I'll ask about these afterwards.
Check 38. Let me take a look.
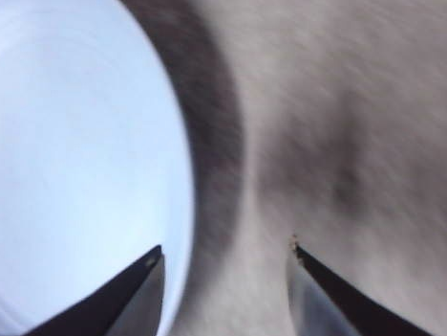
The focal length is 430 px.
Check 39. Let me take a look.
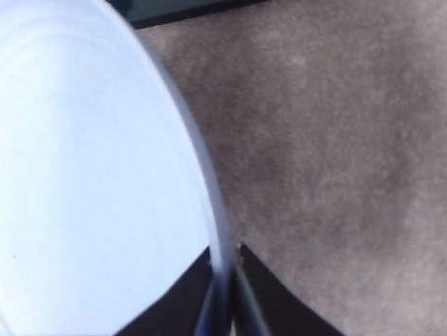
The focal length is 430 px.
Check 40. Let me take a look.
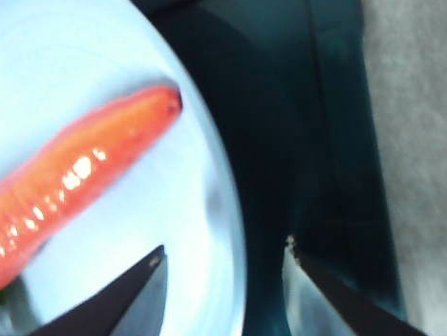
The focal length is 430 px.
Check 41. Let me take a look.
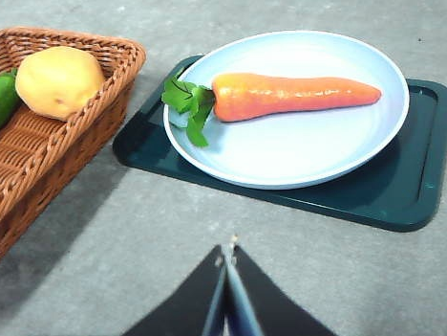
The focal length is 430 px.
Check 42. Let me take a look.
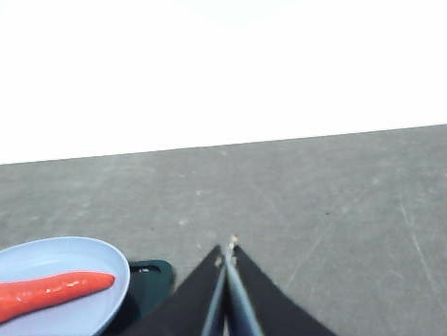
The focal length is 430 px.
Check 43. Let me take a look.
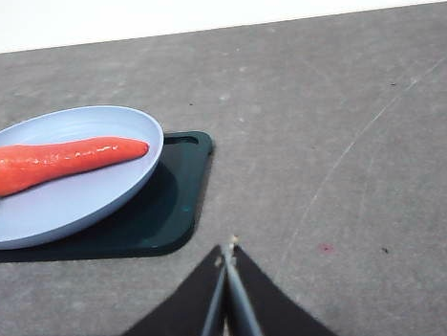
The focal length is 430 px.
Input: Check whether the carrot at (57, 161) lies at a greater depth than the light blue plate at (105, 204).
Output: Yes
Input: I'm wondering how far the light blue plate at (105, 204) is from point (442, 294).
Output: 220 mm
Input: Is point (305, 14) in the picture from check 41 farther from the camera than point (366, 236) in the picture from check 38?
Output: Yes
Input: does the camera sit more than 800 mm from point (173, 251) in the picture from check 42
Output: No
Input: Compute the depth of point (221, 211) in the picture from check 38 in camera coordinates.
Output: 173 mm
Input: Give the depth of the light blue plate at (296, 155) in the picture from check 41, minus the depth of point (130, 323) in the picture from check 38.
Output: 238 mm
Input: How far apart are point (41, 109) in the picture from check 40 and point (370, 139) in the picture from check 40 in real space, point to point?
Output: 131 mm
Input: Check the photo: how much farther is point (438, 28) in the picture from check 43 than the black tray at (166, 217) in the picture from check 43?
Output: 246 mm
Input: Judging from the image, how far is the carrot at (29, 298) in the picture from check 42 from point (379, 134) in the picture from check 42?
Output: 601 mm
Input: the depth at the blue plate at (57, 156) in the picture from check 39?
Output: 197 mm
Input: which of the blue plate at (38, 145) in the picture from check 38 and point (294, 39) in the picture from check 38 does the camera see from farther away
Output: The blue plate at (38, 145) in the picture from check 38
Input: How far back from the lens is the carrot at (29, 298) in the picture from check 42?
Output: 392 mm
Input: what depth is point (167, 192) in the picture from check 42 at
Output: 625 mm
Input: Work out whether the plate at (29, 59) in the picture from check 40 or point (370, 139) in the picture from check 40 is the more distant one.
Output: The plate at (29, 59) in the picture from check 40
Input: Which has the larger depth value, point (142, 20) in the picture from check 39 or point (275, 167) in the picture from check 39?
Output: Point (142, 20) in the picture from check 39
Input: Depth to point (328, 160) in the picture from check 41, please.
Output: 324 mm
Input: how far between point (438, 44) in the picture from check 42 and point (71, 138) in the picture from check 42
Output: 648 mm
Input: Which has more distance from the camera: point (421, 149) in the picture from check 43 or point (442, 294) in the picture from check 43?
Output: Point (421, 149) in the picture from check 43
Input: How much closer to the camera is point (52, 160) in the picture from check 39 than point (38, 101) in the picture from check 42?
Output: 554 mm
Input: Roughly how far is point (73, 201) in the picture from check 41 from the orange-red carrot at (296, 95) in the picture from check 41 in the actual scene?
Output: 199 mm
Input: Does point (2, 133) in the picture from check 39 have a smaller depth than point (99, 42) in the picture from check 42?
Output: Yes
